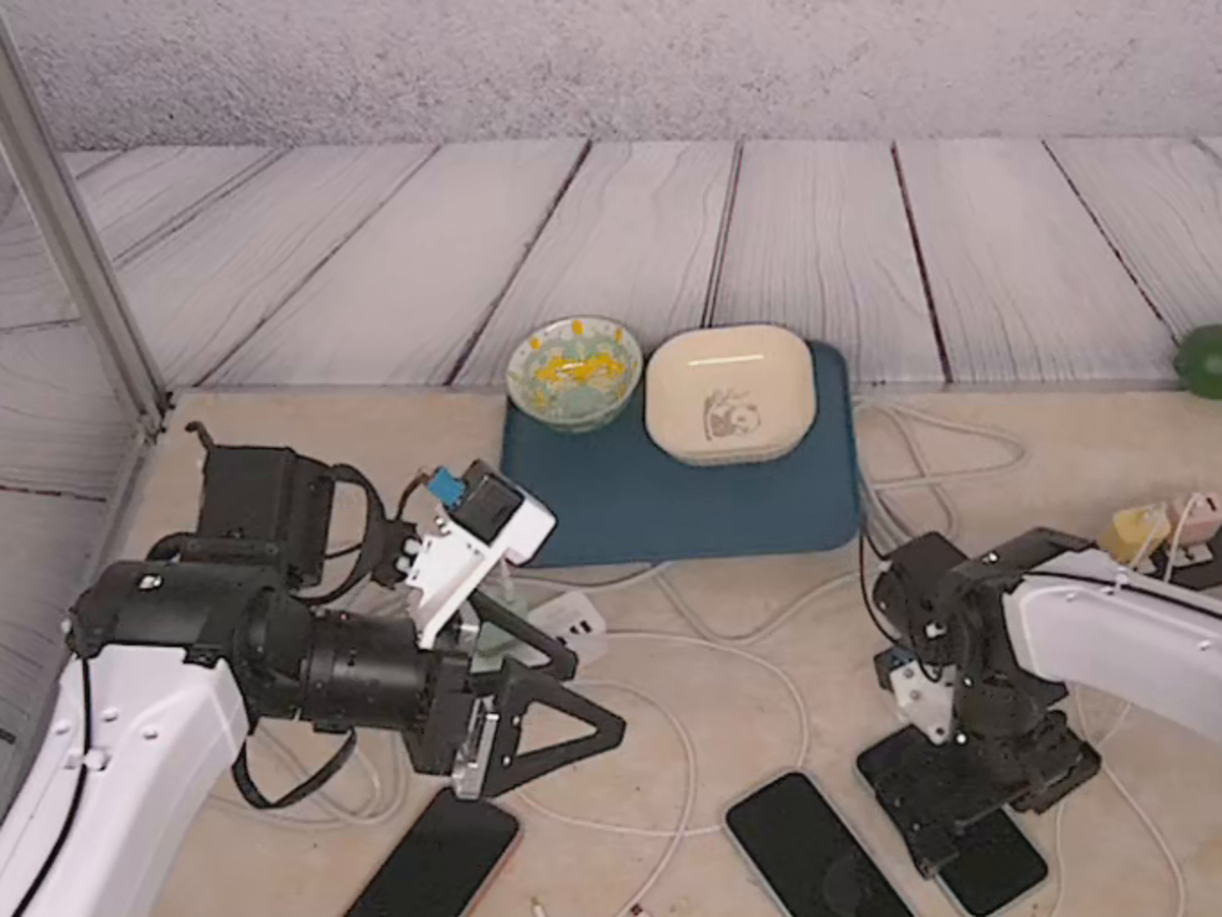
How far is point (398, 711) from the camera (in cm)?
66.4
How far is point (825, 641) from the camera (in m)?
1.056
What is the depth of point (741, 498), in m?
1.121
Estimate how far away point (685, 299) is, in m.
1.198
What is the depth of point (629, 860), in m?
0.948
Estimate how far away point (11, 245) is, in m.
1.060
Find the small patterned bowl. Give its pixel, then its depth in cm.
(565, 374), 121.1 cm
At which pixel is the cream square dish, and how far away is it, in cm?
(717, 392), 119.4 cm
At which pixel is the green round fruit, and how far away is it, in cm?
(1217, 360), 120.3 cm
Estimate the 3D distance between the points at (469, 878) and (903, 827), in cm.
29.7
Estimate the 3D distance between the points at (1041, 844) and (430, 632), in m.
0.495
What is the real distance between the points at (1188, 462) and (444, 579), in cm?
75.9
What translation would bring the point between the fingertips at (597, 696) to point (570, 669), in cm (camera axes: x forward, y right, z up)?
4.2, -1.9, 0.9
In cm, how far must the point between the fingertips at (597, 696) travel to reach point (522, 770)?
8.3
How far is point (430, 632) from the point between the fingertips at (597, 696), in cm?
10.4
